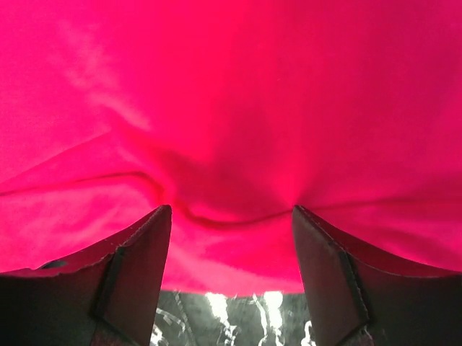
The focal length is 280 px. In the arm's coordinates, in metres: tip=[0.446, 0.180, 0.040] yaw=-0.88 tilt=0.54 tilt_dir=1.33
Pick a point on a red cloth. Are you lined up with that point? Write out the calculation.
Red cloth: pixel (229, 112)
Spot straight below the gripper: (241, 196)
Gap right in the image ≈ -0.006 m
Gap up in the image ≈ 0.049 m
Image right, in the arm's axes = (cos(yaw), sin(yaw)) = (cos(-0.88), sin(-0.88)) = (0.637, -0.771)
Image up, in the arm's axes = (-sin(yaw), cos(yaw)) = (0.771, 0.637)
Move = gap right * image right + gap up * image up = -0.006 * (0.637, -0.771) + 0.049 * (0.771, 0.637) = (0.034, 0.036) m
New position = tip + move = (0.446, 0.180) + (0.034, 0.036) = (0.480, 0.216) m
Distance to move = sqrt(0.034^2 + 0.036^2) = 0.050 m
Lined up (within 0.02 m)? 0.050 >= 0.02, so no
